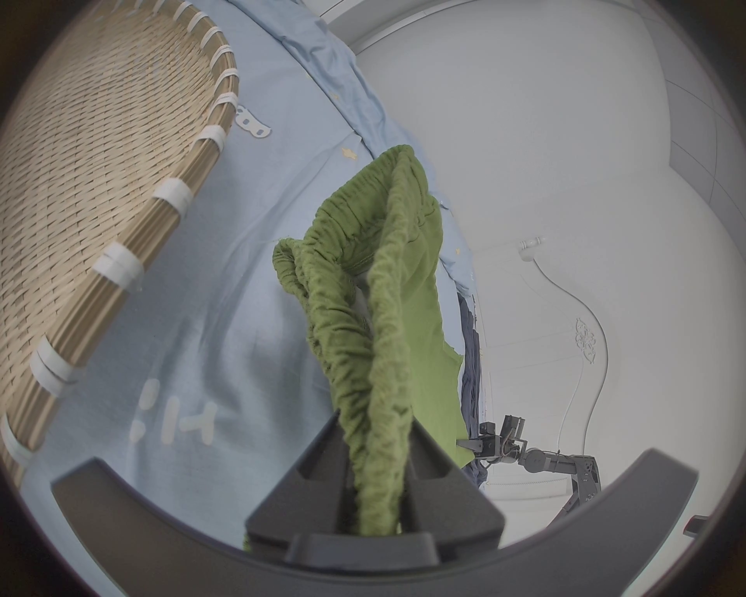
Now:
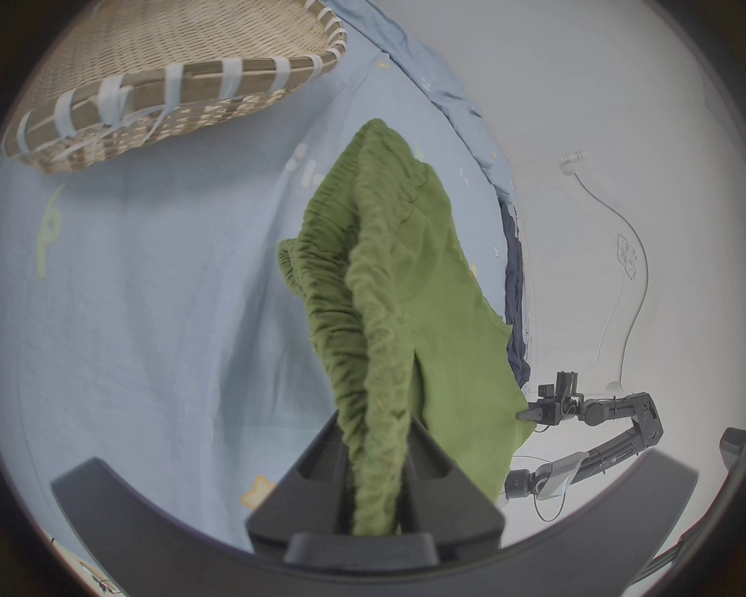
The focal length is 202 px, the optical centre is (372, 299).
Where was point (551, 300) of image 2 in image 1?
[508, 391]
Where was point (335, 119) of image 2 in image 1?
[232, 276]
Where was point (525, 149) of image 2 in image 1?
[486, 234]
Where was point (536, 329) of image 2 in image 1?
[493, 421]
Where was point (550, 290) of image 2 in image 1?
[507, 381]
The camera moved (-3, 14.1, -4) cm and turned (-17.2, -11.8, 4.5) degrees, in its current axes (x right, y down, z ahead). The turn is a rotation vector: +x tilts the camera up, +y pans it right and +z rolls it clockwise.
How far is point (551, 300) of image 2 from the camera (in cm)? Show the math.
Same point in image 1: (508, 391)
Lens distortion: too large to triangulate
Estimated depth ≈ 76.7 cm
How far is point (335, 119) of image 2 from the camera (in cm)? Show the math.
Same point in image 1: (232, 276)
Lens distortion: too large to triangulate
Estimated depth ≈ 16.3 cm
